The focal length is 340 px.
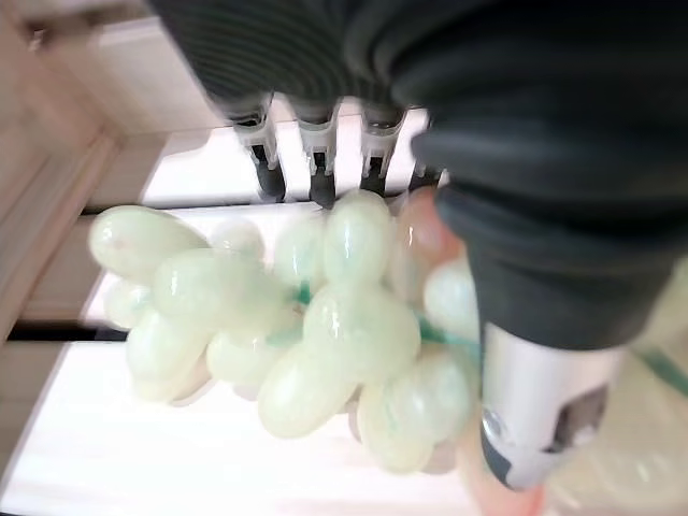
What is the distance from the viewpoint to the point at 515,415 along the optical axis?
74 millimetres

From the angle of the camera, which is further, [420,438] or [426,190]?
[426,190]

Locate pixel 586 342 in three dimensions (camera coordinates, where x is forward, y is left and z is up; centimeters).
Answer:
(6.0, -4.2, -1.1)

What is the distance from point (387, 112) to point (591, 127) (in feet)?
0.295

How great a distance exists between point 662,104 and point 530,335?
0.041m

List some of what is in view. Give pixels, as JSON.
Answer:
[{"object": "grapes", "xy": [312, 345]}]

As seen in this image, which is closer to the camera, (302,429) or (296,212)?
(302,429)

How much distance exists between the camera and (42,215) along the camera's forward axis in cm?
19.0

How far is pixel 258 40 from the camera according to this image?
0.068 meters

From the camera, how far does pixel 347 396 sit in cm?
10.6

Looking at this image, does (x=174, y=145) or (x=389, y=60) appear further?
(x=174, y=145)

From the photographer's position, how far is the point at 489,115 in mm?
49

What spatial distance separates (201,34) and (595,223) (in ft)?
0.267

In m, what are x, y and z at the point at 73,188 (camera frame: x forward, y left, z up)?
(0.206, 0.169, 0.055)

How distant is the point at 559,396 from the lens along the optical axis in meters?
0.068

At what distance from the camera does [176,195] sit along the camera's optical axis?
21.7 centimetres

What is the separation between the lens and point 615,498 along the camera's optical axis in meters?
0.103

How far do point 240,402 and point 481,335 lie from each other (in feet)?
0.344
